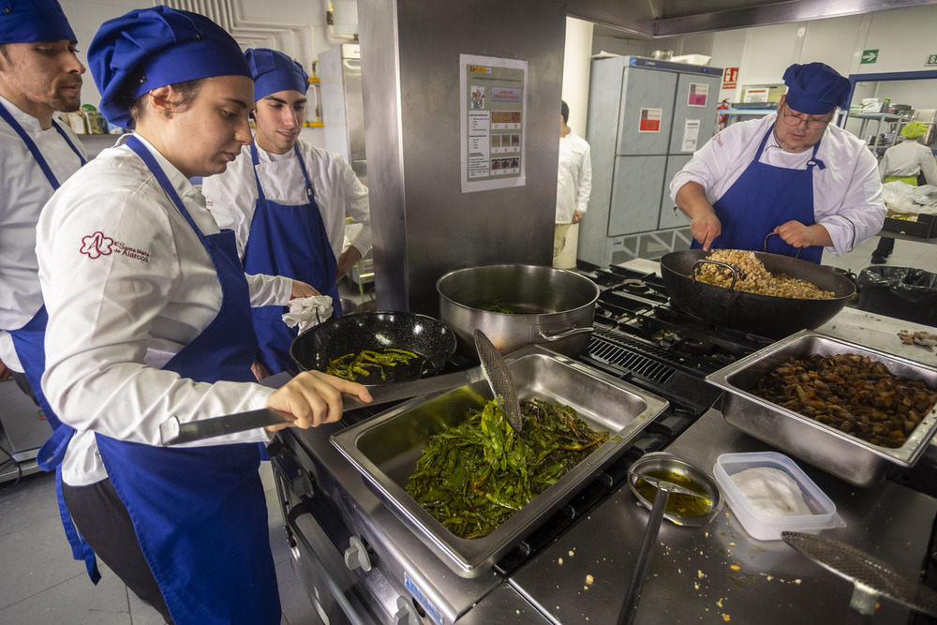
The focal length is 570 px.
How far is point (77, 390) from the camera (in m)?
0.724
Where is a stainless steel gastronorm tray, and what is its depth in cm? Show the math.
Pixel: (447, 410)
Edge pixels: (374, 486), (655, 396)
Size in pixels = √((655 - 374)² + (486 - 396)²) = 295 px
Physical size ≈ 48.8 cm
Depth = focal length · physical size / size in pixels = 570 · 48.8 / 295 = 94.3 cm
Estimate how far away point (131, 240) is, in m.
0.782
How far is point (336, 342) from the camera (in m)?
1.192
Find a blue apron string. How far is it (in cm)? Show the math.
Pixel: (54, 463)
Edge pixels: (52, 433), (94, 583)
Size in pixels = √((94 - 52)² + (583 - 433)²) = 156 px
Physical size ≈ 30.0 cm
Depth = focal length · physical size / size in pixels = 570 · 30.0 / 156 = 109.6 cm
